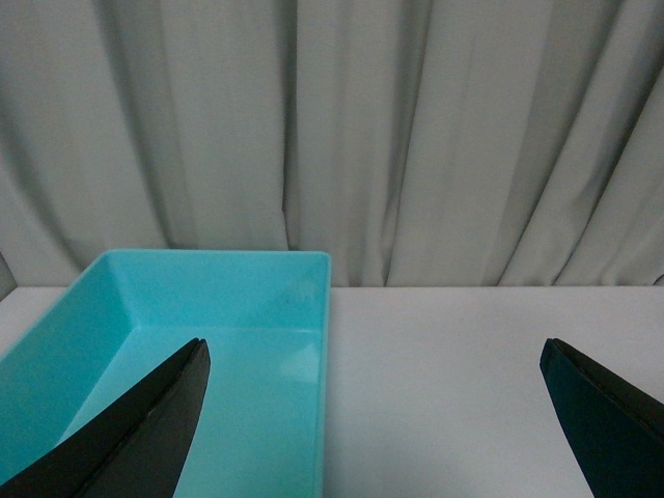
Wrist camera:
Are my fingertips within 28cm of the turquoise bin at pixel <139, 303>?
no
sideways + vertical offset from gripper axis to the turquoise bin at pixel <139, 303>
left 22.7cm and down 21.2cm
